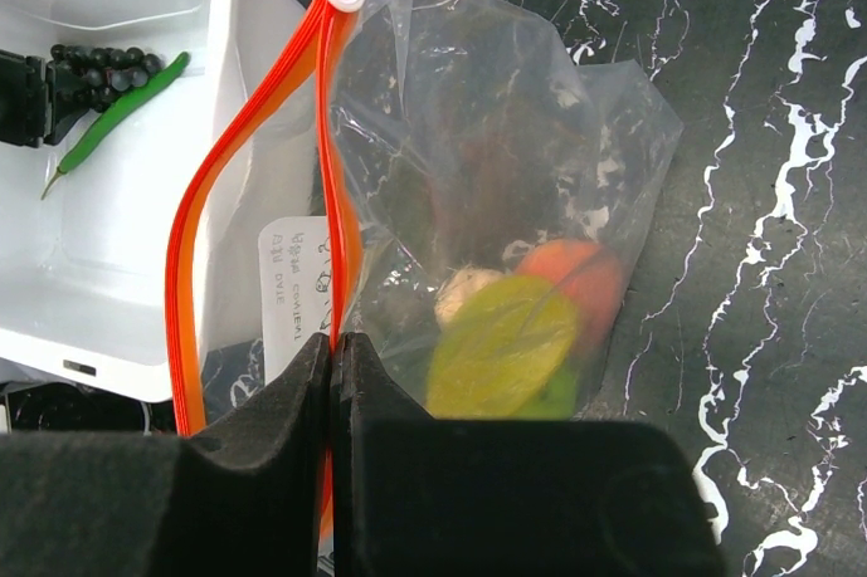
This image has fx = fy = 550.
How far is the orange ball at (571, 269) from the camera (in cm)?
34.1
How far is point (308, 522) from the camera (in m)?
0.095
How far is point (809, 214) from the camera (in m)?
0.294
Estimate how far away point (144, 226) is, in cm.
54.2
